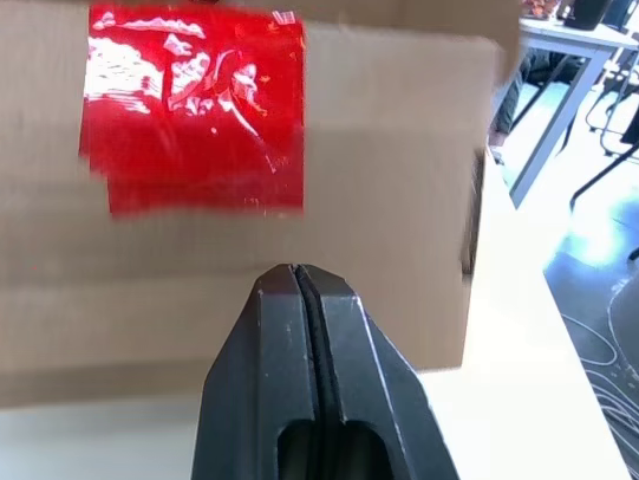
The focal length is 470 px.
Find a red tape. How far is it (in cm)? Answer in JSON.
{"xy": [194, 108], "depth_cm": 8.9}
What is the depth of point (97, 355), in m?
0.105
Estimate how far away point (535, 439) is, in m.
0.166
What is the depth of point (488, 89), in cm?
11.4
